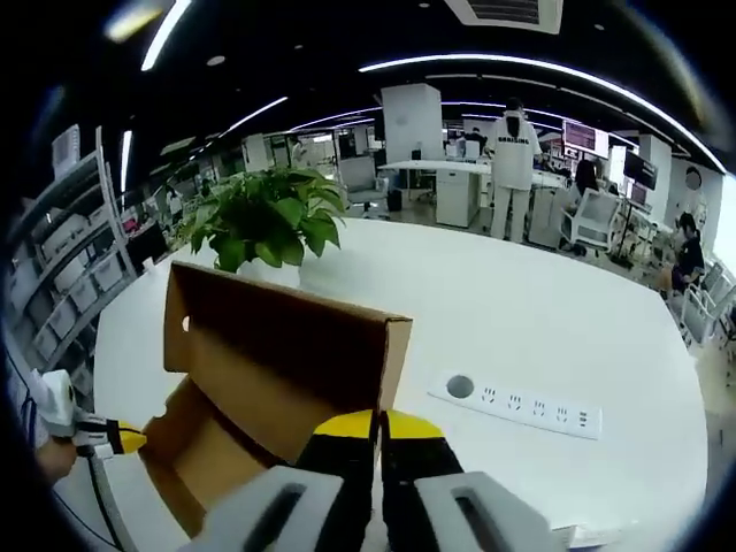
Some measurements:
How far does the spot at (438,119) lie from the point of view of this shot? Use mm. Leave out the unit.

4047

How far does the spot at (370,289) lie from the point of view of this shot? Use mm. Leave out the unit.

549

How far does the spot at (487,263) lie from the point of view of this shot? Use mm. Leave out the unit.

604

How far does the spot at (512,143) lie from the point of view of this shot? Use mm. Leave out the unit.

1694

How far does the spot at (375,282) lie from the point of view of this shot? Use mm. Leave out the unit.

568

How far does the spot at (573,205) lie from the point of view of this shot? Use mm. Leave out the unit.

1600

